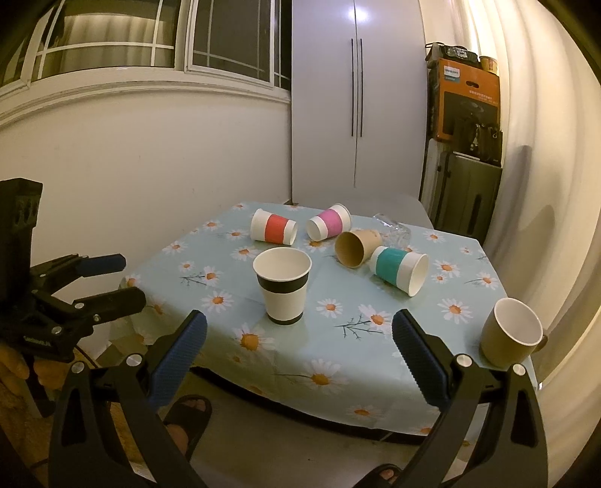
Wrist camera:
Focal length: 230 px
- Which way should a wrist camera swing, right or left, to re-center its view from the red-banded cup at (274, 227) to the teal-banded cup at (400, 269)?
- Right
- Which half of the frame is the better place to drop a tool that must not touch the teal-banded cup at (400, 269), right or left?
- Left
